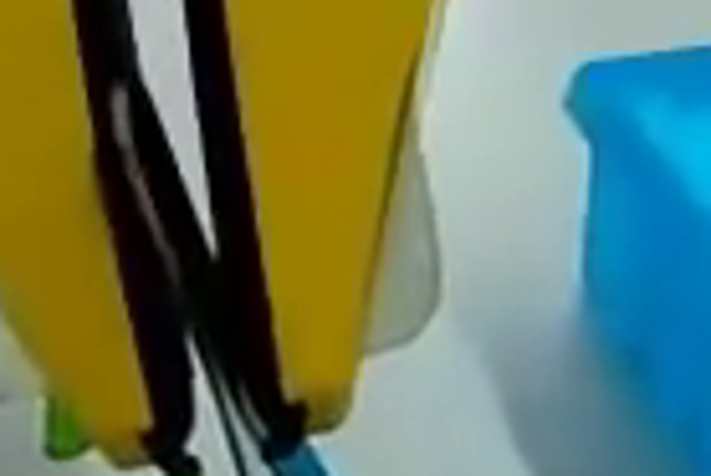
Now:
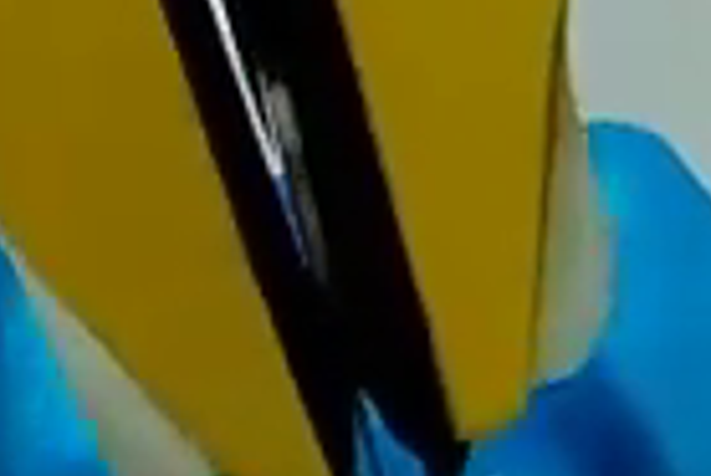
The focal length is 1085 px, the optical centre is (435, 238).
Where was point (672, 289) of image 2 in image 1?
out of view
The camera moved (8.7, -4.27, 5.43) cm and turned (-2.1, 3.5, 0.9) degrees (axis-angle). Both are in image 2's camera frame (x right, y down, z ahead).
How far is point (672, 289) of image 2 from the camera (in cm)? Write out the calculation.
Same point in image 1: out of view, so can't triangulate
Depth by eye ≈ 18.7 cm
